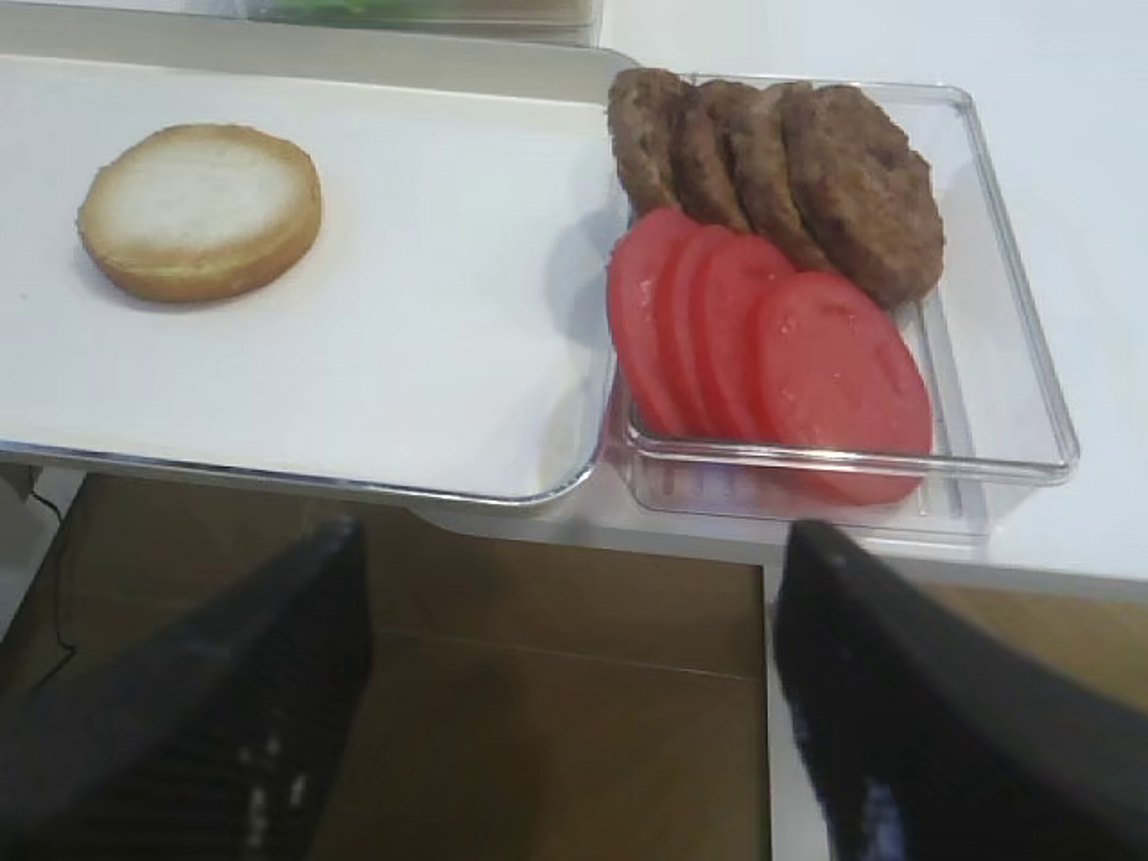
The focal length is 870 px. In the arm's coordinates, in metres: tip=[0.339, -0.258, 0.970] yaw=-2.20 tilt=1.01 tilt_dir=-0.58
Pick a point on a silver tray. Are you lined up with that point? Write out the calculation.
Silver tray: at (415, 343)
Going straight down, the gripper lands at: (613, 812)
Error right in the image ≈ -0.074 m
Error up in the image ≈ 0.168 m
Image right, in the arm's axes = (cos(yaw), sin(yaw)) = (cos(-2.20), sin(-2.20)) = (-0.589, -0.808)
Image up, in the arm's axes = (-sin(yaw), cos(yaw)) = (0.808, -0.589)
Move = error right * image right + error up * image up = -0.074 * (-0.589, -0.808) + 0.168 * (0.808, -0.589) = (0.179, -0.039) m
New position = tip + move = (0.339, -0.258) + (0.179, -0.039) = (0.518, -0.297) m
Length of the move = sqrt(0.179^2 + (-0.039)^2) = 0.183 m
Lined up (within 0.02 m)? 0.183 >= 0.02, so no
